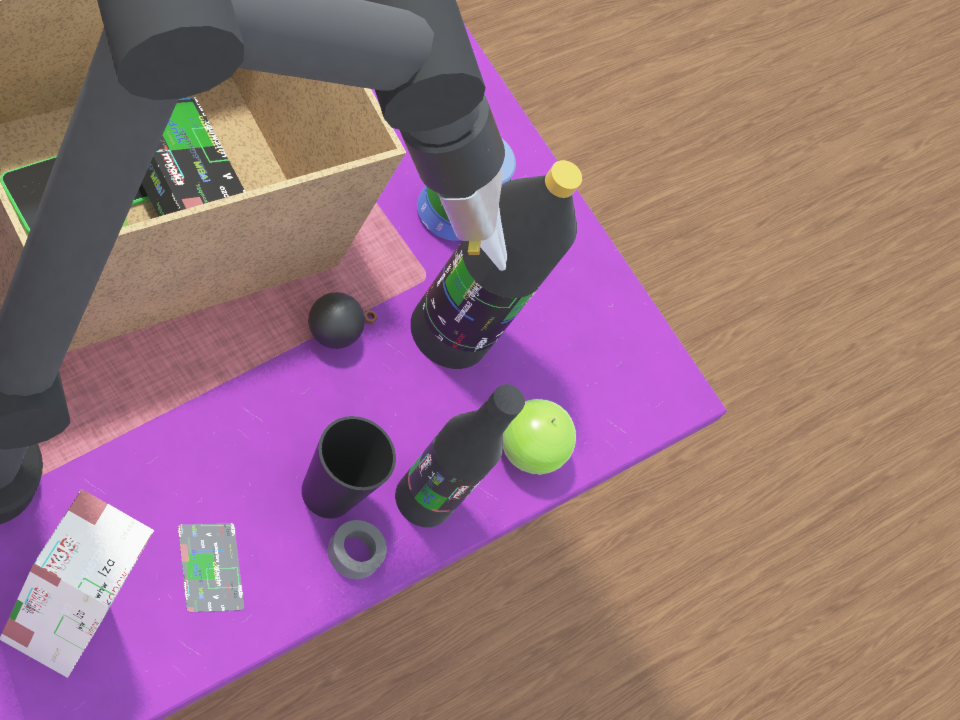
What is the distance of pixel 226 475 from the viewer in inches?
72.23

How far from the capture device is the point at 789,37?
11.194 feet

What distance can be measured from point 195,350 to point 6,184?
245mm

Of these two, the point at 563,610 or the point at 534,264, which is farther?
the point at 563,610

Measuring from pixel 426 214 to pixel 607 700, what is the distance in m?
0.937

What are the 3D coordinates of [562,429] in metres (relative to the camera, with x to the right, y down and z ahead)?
(0.082, 0.069, 1.913)

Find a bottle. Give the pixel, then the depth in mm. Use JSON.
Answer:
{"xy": [487, 292], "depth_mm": 1851}

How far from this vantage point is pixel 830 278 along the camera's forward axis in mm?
3189

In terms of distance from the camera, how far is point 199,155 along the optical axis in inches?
76.09

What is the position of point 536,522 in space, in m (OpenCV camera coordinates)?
(0.082, 0.235, 2.775)

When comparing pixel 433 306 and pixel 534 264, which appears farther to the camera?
pixel 433 306

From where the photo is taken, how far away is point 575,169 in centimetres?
175.1

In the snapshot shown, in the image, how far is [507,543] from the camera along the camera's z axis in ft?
8.995

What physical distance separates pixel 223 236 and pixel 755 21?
184.8 cm

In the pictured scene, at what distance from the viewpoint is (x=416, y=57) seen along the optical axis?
4.474 ft

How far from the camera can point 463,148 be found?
57.64 inches

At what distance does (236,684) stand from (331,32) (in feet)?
4.618
